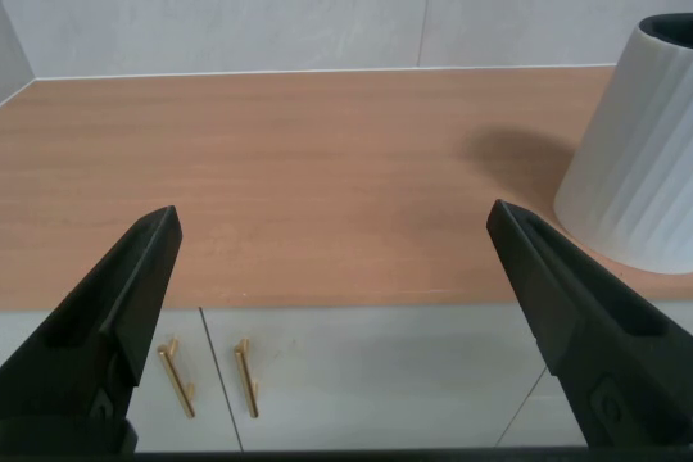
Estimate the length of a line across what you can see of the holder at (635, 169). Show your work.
Real size ≈ 21.4 cm
Opposite edges: (635, 27), (635, 267)
Apparent size = 267 - 27 = 240 px
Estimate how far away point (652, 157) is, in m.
0.342
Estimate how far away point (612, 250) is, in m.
0.399
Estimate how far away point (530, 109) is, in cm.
68.0
